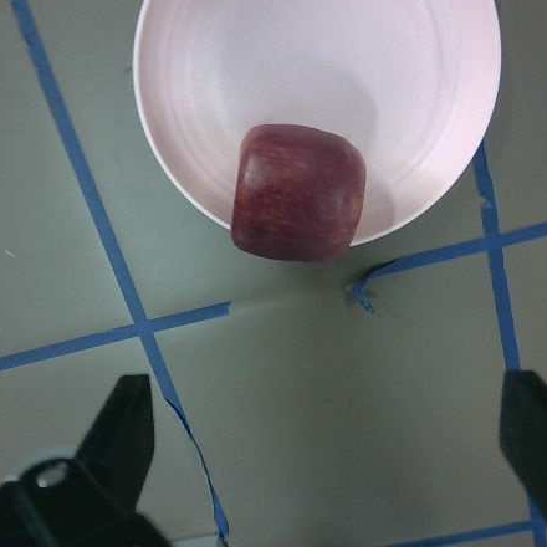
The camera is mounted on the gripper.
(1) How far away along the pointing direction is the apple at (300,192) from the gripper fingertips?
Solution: Approximately 14.3cm.
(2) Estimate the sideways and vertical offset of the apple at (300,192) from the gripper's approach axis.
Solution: 0.6cm to the left and 3.7cm up.
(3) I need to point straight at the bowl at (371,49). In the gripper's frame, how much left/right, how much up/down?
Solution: 3.4cm to the right and 11.3cm up.
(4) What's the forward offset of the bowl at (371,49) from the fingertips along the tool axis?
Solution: Approximately 20.1cm.
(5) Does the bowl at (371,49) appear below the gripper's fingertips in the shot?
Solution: No.
